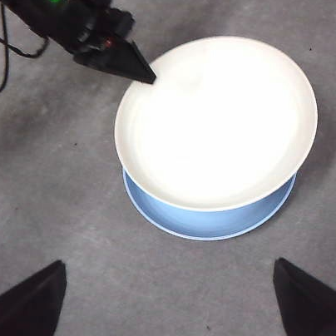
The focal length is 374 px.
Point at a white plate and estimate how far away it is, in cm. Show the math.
Position in the image: (217, 120)
Edges: (125, 169), (306, 79)
Apparent size = √((306 - 125)² + (169 - 79)²) = 202 px
Actual size ≈ 20.5 cm
Distance from the camera = focal length × actual size / apparent size = 374 × 20.5 / 202 = 38.0 cm
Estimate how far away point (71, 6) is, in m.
0.36
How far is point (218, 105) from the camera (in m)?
0.42
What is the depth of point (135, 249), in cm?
41.9
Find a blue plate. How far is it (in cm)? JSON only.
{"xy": [208, 220], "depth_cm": 41.5}
